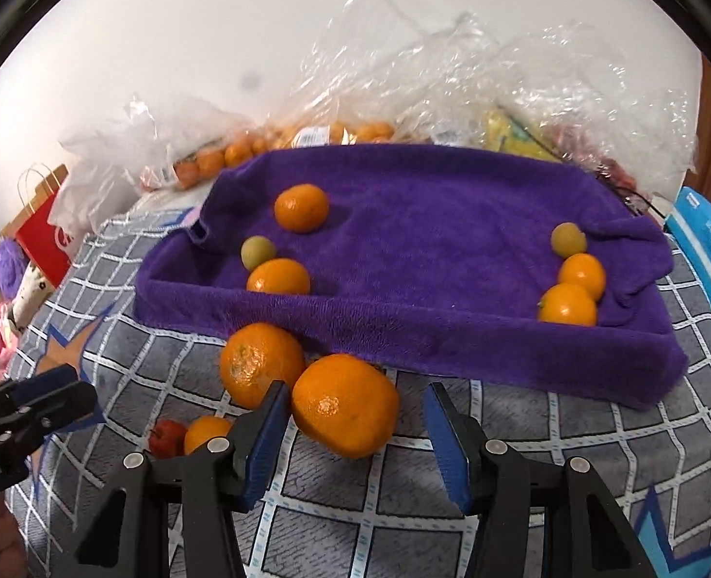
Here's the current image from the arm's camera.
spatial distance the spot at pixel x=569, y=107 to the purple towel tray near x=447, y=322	10.9 inches
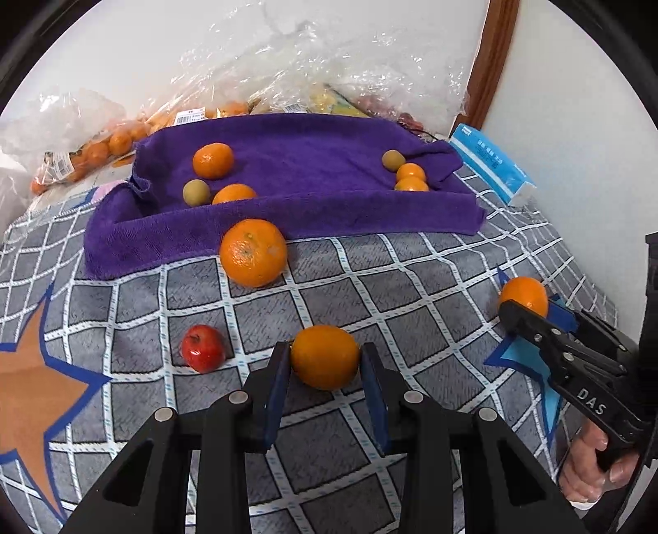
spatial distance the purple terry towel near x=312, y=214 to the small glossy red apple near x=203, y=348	4.4 inches
